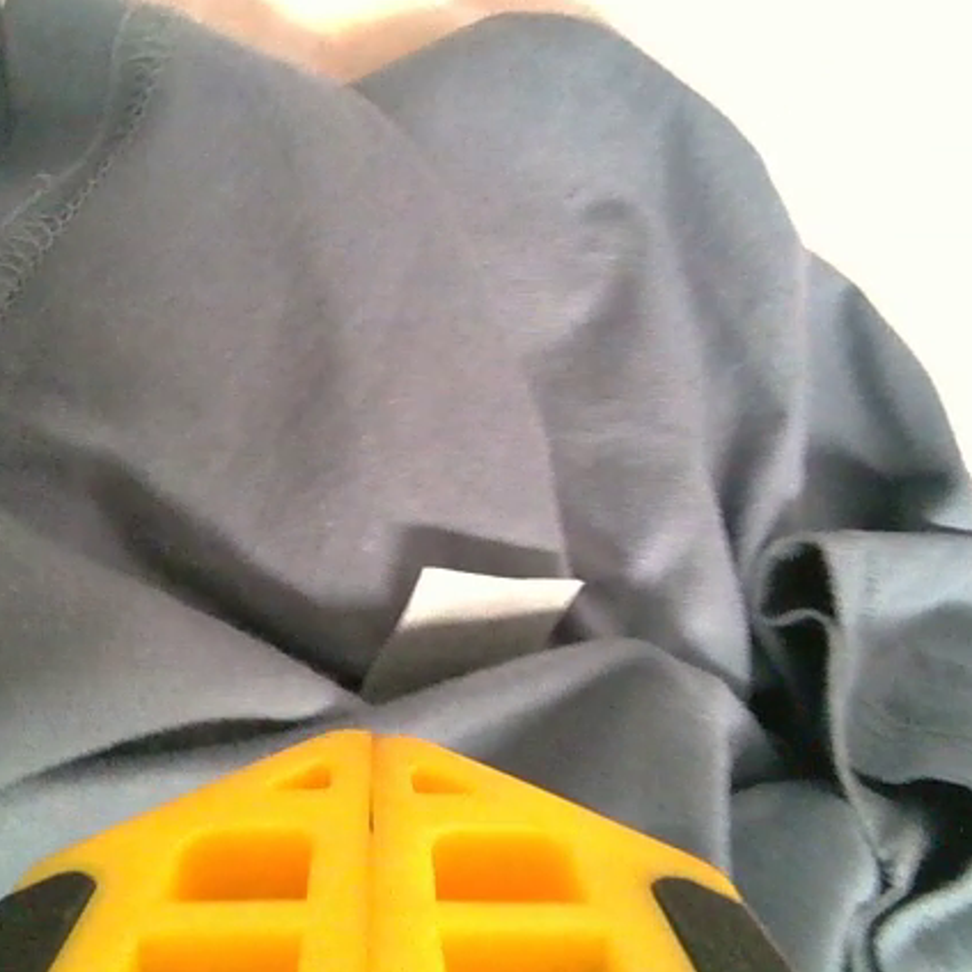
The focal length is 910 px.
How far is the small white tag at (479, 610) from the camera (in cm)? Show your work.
Actual size ≈ 3.3 cm
Edge pixels: (387, 641), (569, 580)
Size in the image = sqrt((569 - 387)^2 + (641 - 580)^2) = 192 px
Distance = focal length * actual size / size in the image = 910 * 3.3 / 192 = 15.6 cm
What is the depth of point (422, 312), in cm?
14.8
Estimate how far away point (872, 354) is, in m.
0.25
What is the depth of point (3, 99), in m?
0.14
